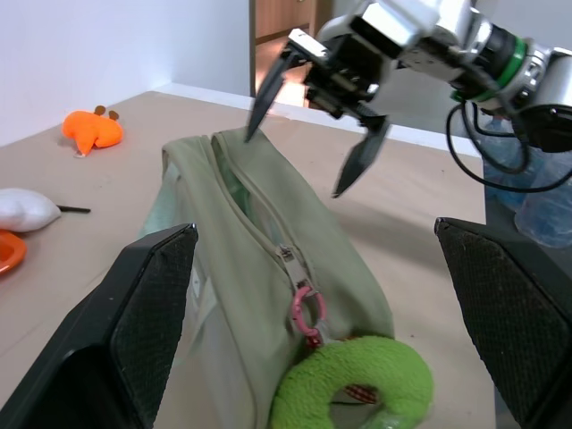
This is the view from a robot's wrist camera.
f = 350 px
Find the distance between the surface at (190, 191) and the surface at (280, 340). Reply in plain English.

I get 11.3 cm.

What is the depth value of the pink clasp? Reply in plain English. It may not be in the frame, in which case answer 'missing'.

Estimated at 21.1 cm.

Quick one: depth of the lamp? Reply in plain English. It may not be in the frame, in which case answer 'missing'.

missing

